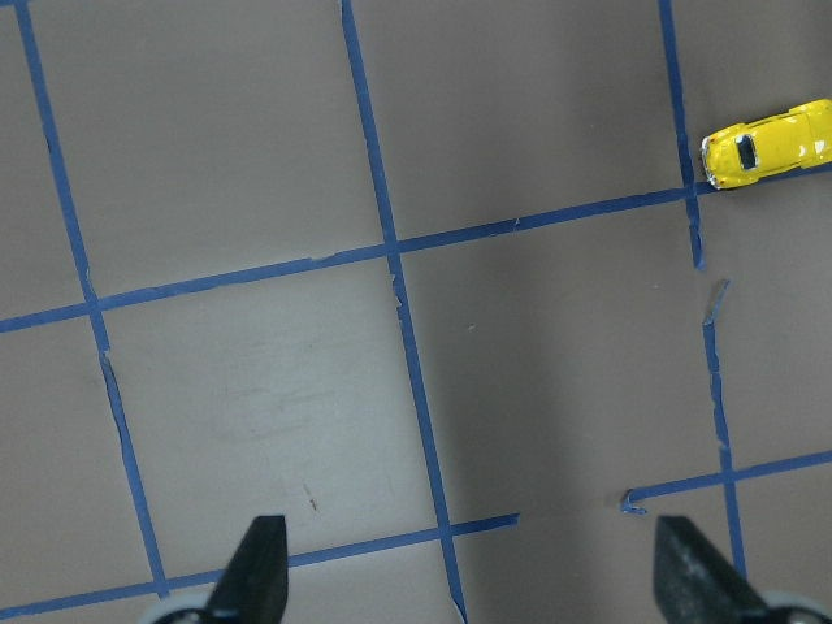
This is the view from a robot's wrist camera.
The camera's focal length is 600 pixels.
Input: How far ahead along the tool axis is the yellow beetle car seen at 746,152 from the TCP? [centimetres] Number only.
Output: 30.8
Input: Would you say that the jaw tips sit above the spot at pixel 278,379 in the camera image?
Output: no
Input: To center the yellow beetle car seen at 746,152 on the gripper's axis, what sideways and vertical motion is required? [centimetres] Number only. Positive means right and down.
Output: [22.9, -14.4]
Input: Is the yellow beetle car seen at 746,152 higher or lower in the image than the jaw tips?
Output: higher
